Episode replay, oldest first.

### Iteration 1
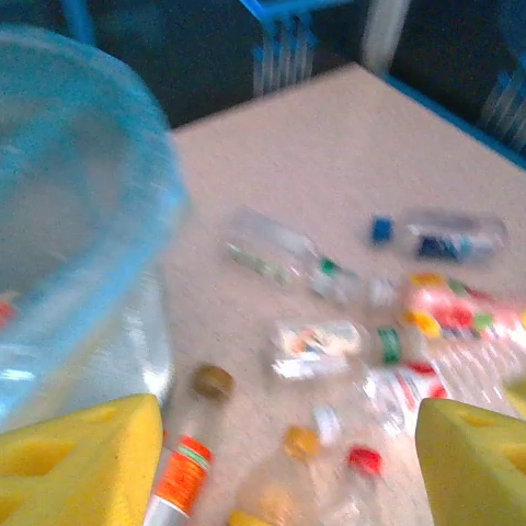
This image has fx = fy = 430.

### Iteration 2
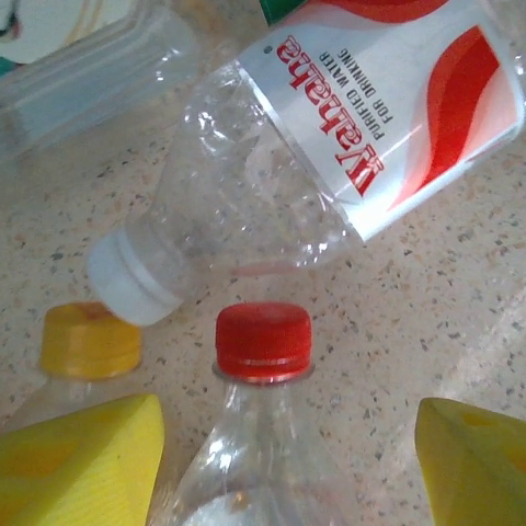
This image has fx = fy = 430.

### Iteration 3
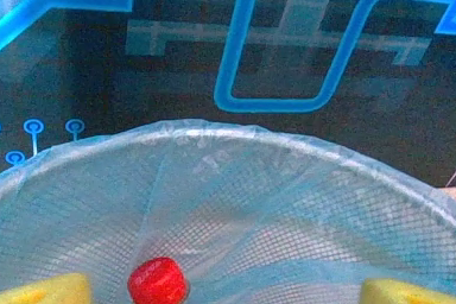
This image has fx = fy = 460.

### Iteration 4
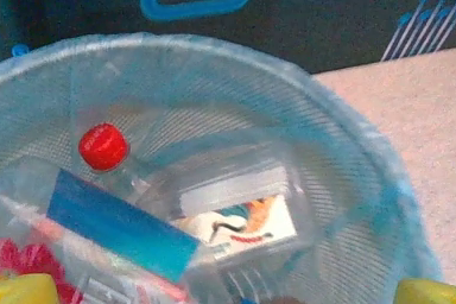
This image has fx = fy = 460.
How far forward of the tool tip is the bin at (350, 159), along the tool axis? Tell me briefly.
15.5 cm from the fingertips.
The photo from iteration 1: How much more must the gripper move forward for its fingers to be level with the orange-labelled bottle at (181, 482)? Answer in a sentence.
I'd say 14.5 cm.
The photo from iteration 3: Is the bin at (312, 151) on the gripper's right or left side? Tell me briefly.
From what I can see, right.
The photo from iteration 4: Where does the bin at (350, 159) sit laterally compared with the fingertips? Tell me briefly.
Around 7.0 cm right.
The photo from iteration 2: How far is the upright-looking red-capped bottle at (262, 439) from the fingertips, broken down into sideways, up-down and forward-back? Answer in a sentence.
Head 1.0 cm left, 7.0 cm down and 5.3 cm forward.
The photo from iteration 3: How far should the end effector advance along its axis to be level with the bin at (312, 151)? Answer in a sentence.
It's 13.3 cm.
